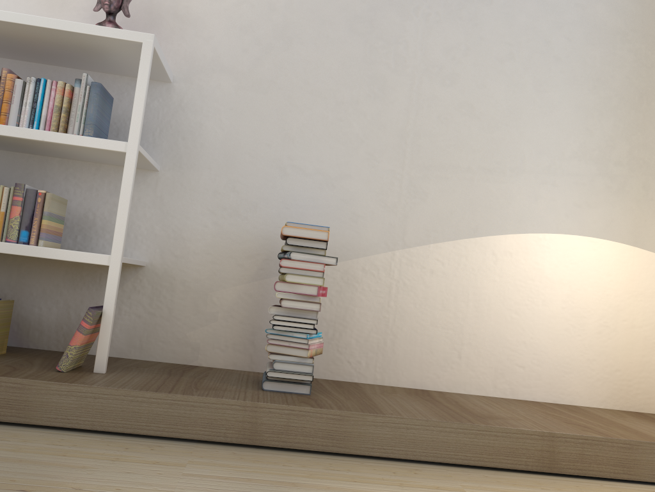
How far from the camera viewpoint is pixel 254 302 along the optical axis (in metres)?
2.77

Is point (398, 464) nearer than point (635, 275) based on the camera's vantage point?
Yes

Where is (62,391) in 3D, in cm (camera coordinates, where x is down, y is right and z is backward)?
(51, -92, -198)

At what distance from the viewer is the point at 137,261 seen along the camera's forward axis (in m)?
2.56

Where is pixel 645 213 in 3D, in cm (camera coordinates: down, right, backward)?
(-17, 169, -300)

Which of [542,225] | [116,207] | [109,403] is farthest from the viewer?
[542,225]

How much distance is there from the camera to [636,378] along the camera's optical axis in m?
2.94

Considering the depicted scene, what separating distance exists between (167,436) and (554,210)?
216 centimetres

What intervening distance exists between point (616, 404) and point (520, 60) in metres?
1.85

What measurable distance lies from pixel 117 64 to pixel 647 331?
117 inches

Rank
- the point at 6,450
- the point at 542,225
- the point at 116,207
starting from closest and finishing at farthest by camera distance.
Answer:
the point at 6,450, the point at 116,207, the point at 542,225

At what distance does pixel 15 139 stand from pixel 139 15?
89cm

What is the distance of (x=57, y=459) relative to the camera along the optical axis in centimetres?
169

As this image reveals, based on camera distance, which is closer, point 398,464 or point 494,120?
point 398,464

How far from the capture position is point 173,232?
275 cm

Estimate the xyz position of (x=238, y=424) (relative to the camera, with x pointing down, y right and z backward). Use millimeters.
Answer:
(638, -319, -2030)

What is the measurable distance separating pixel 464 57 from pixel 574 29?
2.08 feet

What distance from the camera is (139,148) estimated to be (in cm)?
234

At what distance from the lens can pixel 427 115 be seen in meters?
2.92

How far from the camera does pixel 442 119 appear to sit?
2.93m

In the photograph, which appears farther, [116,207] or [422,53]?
[422,53]

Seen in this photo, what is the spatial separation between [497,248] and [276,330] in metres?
1.26

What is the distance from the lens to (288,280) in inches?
92.3
